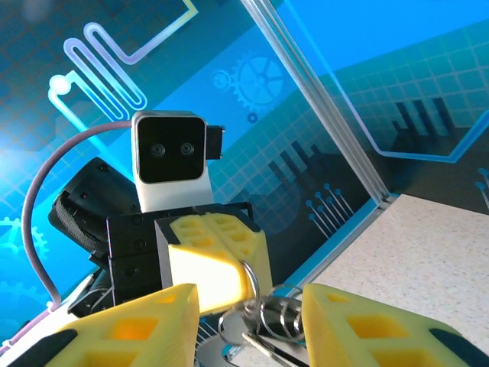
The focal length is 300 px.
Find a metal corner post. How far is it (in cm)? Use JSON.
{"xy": [262, 11], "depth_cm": 71.3}
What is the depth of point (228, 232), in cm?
15.6
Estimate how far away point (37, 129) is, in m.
0.639
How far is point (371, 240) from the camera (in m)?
0.781
